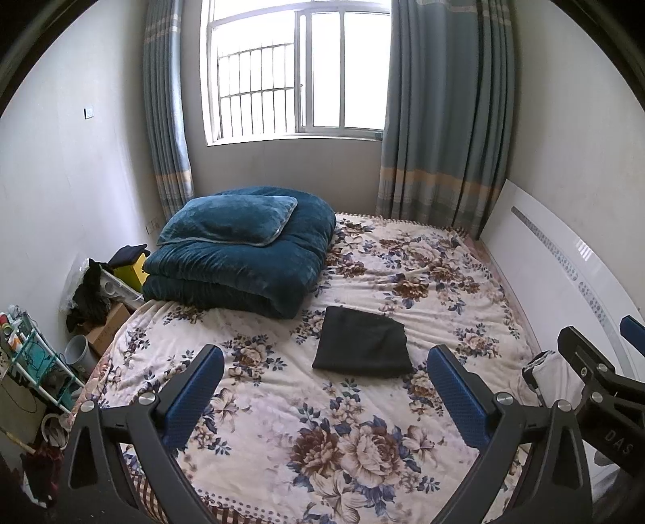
Is there a floral bedspread in view? True or false?
true

Which is closer: point [127, 230], point [158, 375]? Answer in a sentence.
The nearer one is point [158, 375].

Give the range difference of point [482, 134] relative to the folded teal quilt at [241, 270]. Answer in a sentence.
It's 30.0 centimeters farther away.

Give the depth of point [490, 356] relative to the camera. Answer in a sentence.
The camera is 71.3 centimeters from point [490, 356].

Do you have the black garment in sight? True or false?
true

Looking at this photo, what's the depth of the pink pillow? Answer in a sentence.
I can't tell, because I don't see any pink pillow.

At which pixel can you see a pillow, and how far away, in centimetres?
[229, 222], 97.6 centimeters

